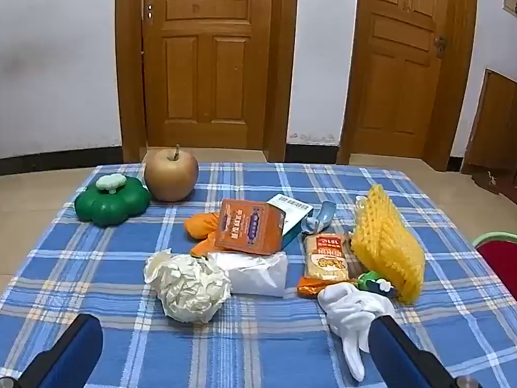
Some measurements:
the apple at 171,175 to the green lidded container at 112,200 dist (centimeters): 7.8
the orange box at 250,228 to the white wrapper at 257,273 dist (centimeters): 4.0
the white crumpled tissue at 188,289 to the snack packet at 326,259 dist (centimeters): 13.2
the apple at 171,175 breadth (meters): 0.068
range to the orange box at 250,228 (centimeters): 27.4
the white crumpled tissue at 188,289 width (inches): 2.6
